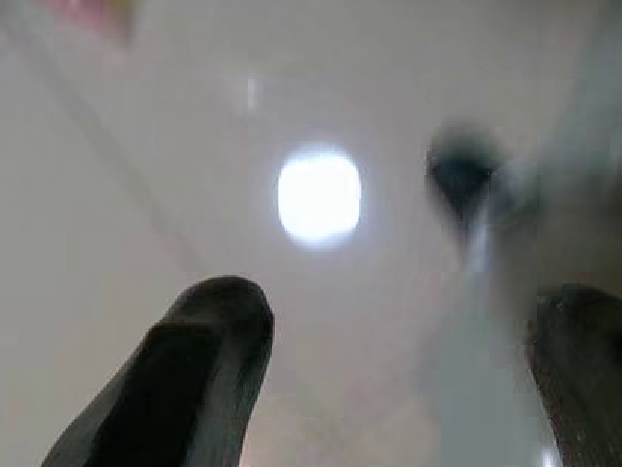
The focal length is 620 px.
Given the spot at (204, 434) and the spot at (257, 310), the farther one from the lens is the spot at (257, 310).
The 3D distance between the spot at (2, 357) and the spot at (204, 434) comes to 92.8 centimetres.
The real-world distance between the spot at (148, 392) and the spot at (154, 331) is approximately 1.2 centimetres.
